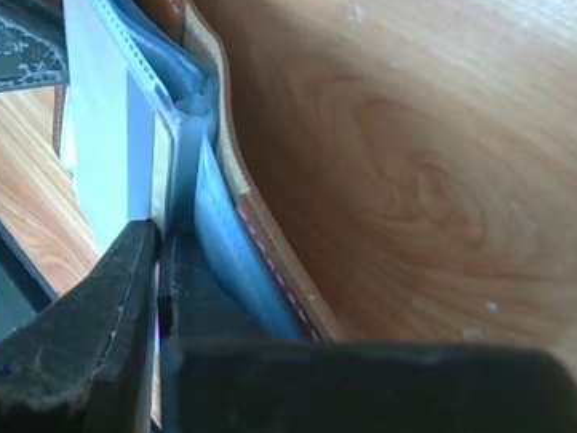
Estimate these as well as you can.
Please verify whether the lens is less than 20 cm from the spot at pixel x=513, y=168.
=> Yes
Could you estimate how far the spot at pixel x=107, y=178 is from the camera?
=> Around 16.6 cm
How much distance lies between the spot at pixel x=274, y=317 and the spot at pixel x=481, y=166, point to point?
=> Around 4.0 cm
